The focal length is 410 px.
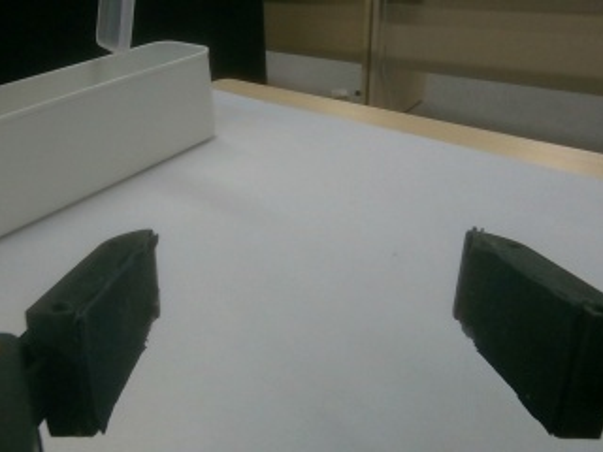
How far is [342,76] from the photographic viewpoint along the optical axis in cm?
222.5

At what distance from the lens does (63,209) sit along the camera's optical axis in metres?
0.36

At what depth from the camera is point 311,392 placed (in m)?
0.21

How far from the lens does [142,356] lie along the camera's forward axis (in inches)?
8.98

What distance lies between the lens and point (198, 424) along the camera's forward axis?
0.20 meters

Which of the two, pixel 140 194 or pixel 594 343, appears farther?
pixel 140 194

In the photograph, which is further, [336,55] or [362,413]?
[336,55]

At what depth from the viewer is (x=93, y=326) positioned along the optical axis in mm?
65

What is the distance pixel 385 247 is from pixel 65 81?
0.35 metres

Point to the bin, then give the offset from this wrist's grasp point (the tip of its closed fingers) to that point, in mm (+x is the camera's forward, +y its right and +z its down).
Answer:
(61, 161), offset (219, -204, -62)

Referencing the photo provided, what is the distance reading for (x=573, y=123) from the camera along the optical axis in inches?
74.64

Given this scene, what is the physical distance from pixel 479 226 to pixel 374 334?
5.11 inches

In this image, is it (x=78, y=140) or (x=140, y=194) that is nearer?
(x=78, y=140)

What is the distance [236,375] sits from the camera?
21.8 cm

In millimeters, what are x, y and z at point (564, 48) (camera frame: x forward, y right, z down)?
(1374, 840, -573)

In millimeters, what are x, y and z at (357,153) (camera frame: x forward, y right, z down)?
(410, 54, -72)

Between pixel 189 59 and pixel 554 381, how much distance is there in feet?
1.30

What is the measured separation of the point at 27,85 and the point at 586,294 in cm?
45.1
